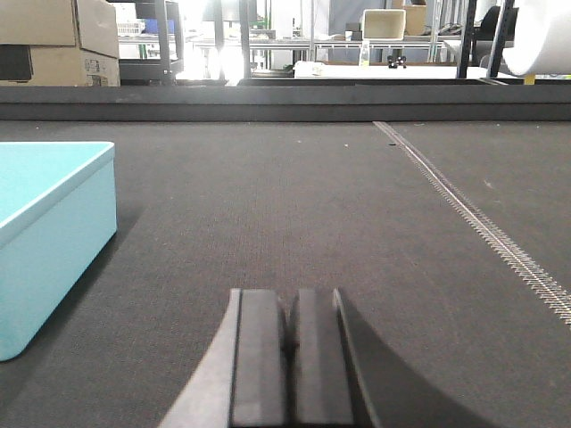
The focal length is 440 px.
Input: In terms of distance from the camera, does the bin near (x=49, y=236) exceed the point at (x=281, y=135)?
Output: no
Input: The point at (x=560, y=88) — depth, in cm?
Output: 102.6
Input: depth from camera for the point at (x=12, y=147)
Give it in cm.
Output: 47.8
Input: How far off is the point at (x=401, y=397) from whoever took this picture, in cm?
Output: 7.2
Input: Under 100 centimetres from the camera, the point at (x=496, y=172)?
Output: yes
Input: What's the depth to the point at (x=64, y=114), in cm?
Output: 99.9
